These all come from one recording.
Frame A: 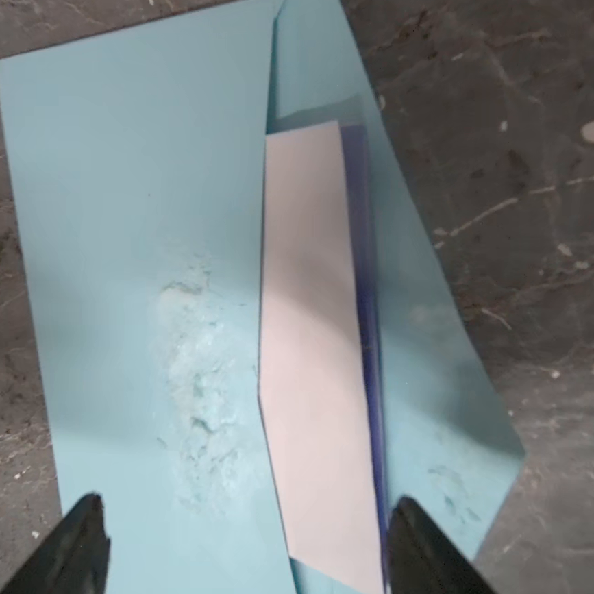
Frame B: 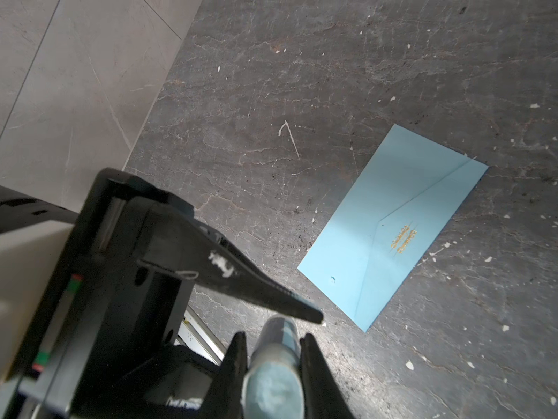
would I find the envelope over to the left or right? right
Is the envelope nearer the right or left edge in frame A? left
